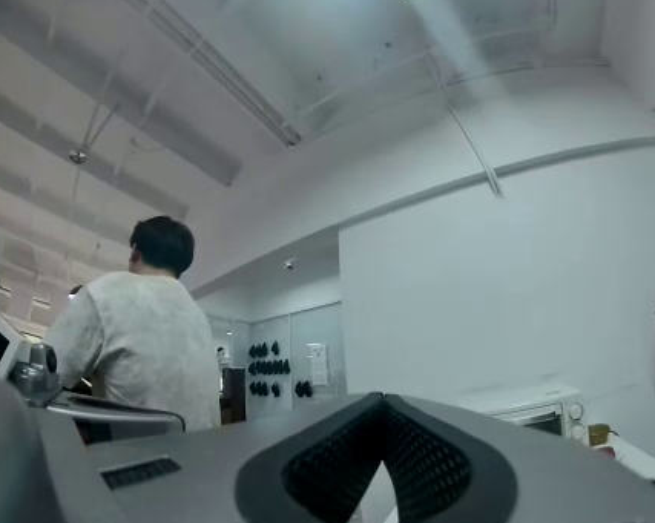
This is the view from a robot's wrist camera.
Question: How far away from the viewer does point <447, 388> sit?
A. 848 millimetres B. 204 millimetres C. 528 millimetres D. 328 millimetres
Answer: A. 848 millimetres

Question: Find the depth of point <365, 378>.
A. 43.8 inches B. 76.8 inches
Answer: A. 43.8 inches

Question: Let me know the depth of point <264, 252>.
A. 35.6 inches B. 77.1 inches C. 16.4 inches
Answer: B. 77.1 inches

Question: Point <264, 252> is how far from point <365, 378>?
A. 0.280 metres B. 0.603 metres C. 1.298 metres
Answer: C. 1.298 metres

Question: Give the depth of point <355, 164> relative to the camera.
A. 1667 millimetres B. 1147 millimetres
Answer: A. 1667 millimetres

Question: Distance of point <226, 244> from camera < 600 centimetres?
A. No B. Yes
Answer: B. Yes

